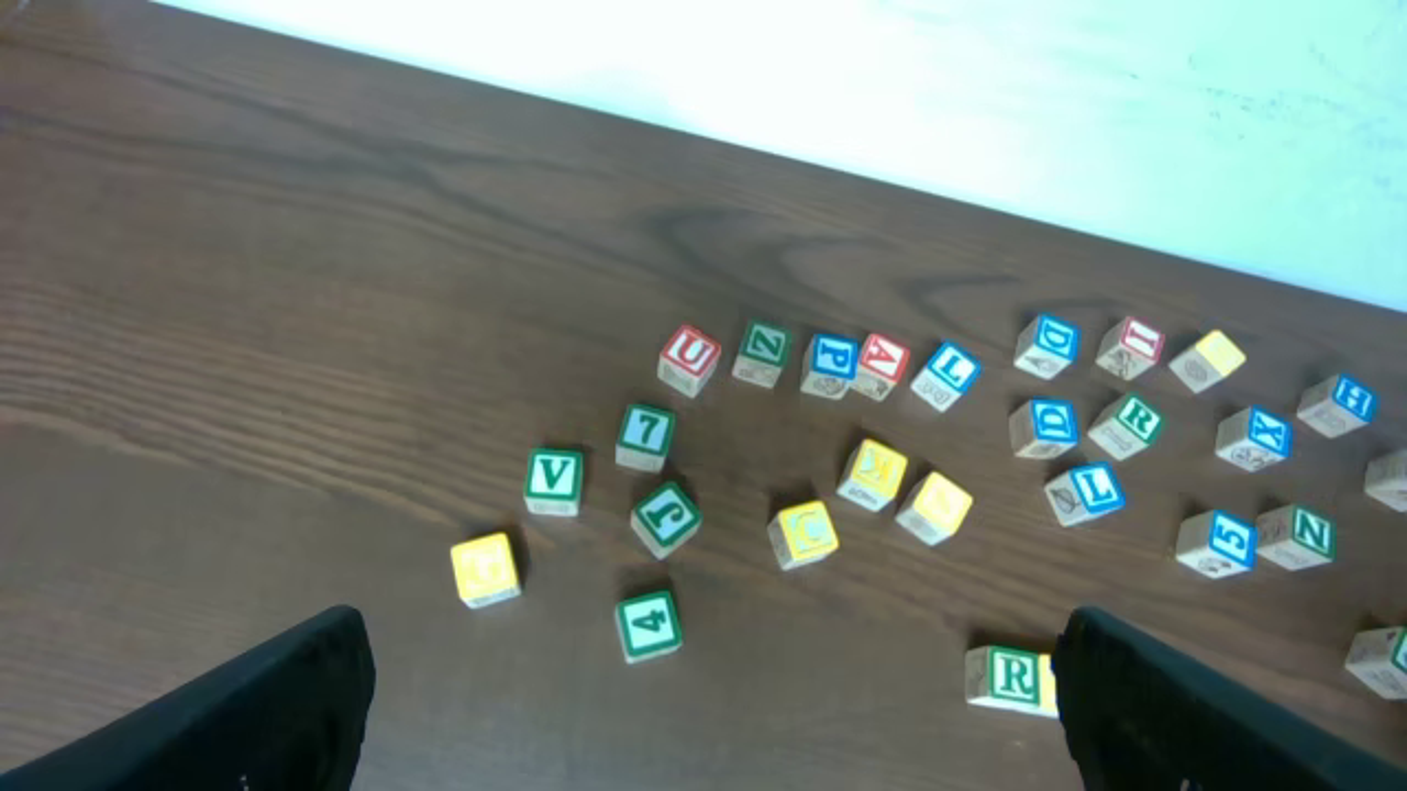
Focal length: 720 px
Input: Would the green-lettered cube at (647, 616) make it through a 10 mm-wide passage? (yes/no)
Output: no
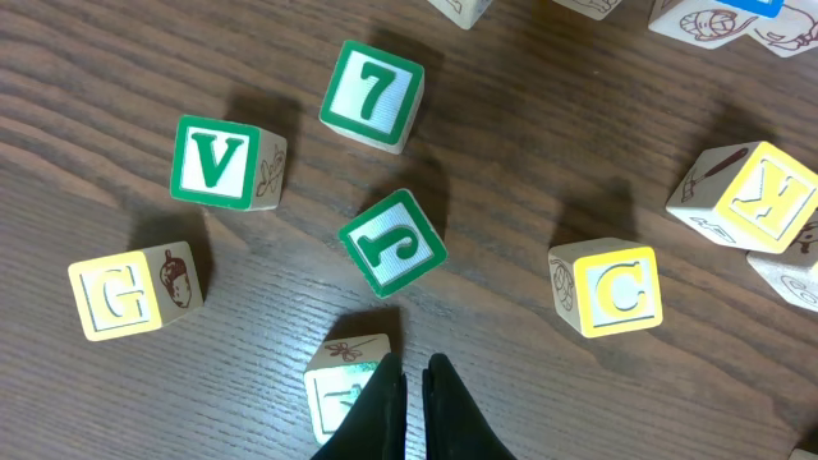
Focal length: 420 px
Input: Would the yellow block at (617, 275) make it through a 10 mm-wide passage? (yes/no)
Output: no
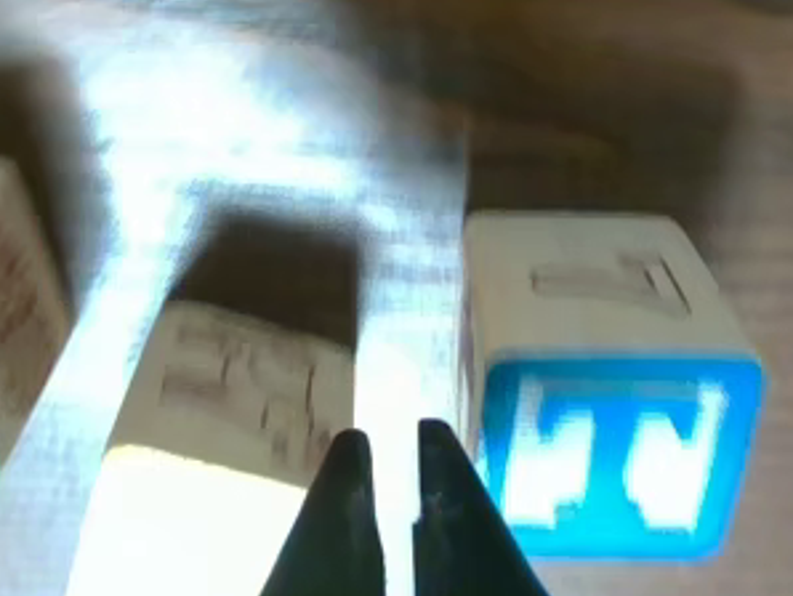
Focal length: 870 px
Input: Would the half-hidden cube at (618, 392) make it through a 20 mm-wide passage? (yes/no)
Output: no
